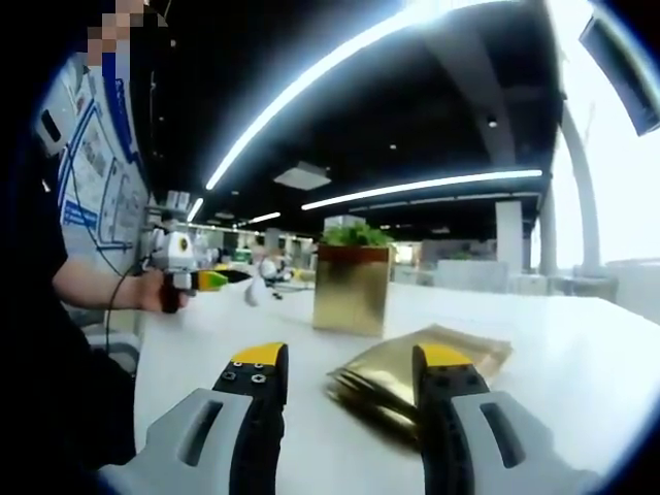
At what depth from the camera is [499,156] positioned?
2.889m

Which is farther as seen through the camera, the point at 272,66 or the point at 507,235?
the point at 507,235

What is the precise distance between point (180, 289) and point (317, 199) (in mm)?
5251

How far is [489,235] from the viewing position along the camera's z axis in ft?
15.985

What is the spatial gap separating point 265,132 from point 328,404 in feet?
12.248

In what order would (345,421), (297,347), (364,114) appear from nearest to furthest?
1. (345,421)
2. (297,347)
3. (364,114)

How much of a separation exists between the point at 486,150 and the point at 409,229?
2.955 m

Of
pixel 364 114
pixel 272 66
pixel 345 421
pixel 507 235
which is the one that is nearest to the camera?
pixel 345 421

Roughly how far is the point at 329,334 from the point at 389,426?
23.3 centimetres

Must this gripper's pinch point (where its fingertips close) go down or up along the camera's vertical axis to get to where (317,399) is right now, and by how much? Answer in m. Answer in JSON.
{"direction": "down", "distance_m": 0.078}

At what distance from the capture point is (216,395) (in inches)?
2.13

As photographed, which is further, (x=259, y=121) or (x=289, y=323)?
(x=259, y=121)

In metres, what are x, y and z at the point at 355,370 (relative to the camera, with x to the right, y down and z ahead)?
(0.007, 0.103, 0.162)

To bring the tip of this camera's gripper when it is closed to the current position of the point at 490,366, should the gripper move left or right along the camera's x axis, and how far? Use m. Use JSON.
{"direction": "right", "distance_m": 0.120}

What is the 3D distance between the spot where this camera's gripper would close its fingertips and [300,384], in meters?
0.110

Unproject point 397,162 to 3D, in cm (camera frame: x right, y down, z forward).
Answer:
(94.0, -158.6, 377.4)

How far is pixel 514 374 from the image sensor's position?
167 mm

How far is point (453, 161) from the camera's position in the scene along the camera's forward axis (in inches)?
135.06

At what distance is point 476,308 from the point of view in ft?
1.867

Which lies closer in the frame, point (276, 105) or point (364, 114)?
point (276, 105)

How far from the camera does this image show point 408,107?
92.93 inches

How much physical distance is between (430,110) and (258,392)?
315.6 cm

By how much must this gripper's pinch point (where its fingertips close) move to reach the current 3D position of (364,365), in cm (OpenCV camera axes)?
(0.4, 4.5, 4.0)

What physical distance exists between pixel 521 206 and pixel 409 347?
6.530 m

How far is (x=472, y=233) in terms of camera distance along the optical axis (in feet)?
16.501

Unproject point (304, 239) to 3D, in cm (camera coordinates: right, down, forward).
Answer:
(-101.2, -19.6, 520.6)

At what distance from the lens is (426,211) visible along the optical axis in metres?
5.367
